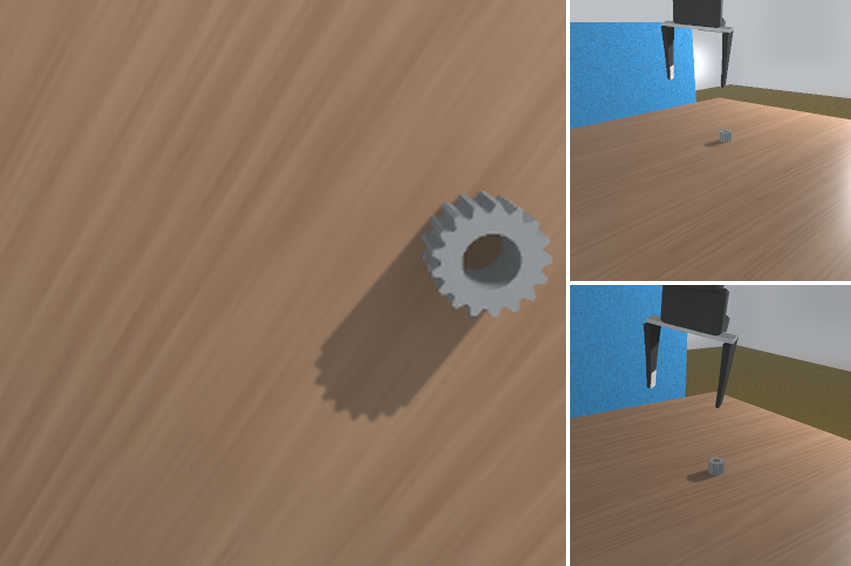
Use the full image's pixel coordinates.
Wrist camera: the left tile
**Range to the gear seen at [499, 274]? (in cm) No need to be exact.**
21 cm.

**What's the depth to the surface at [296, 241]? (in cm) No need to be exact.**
It's roughly 22 cm from the lens.

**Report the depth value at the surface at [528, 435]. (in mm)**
Maybe 235 mm.

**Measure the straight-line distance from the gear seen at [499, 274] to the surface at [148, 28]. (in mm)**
About 103 mm.

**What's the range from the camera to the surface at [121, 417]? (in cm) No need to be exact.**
About 24 cm from the camera.

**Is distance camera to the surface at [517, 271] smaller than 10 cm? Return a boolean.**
false

